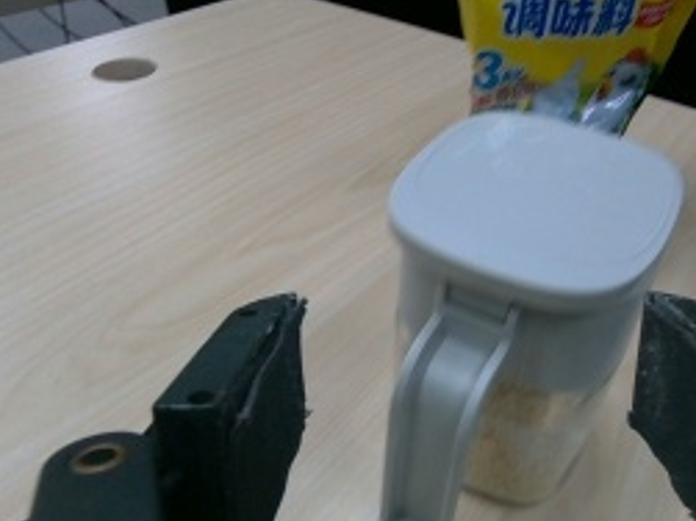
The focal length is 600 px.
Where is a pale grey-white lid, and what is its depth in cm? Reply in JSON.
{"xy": [536, 200], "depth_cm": 17.2}
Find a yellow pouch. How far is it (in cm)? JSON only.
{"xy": [572, 20], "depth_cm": 28.6}
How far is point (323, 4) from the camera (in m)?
0.648
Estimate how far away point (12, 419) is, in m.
0.236
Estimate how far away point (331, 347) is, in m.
0.276
